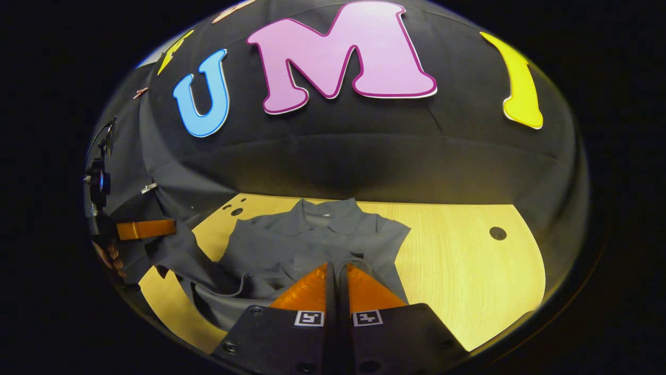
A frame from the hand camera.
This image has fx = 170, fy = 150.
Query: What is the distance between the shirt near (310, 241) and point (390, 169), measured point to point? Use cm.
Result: about 26.4 cm
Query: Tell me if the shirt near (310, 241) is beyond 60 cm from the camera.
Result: no
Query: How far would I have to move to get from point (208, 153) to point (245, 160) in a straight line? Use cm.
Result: about 19.9 cm
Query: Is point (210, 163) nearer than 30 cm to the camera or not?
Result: no
